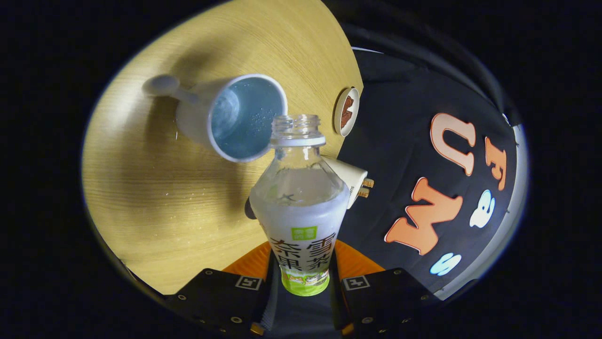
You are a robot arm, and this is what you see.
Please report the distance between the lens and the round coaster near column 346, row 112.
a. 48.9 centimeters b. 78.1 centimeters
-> a
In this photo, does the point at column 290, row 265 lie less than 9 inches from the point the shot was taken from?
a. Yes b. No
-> a
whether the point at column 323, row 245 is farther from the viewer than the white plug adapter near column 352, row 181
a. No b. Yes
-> a
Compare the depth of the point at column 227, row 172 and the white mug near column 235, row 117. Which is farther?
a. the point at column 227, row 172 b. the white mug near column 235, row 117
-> a
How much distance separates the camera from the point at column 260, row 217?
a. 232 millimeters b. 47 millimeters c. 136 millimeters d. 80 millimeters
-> d
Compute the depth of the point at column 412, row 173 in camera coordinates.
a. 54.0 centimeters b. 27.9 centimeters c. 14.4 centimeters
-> a
